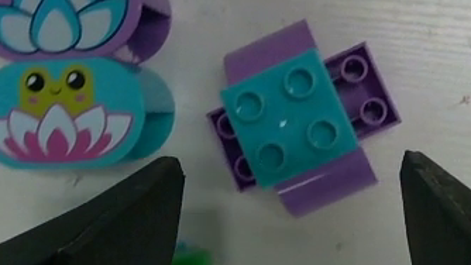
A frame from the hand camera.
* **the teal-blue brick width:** 0.03 meters
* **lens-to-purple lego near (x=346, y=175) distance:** 0.18 meters
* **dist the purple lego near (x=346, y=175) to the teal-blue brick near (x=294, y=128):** 0.03 meters
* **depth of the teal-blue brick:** 0.16 meters
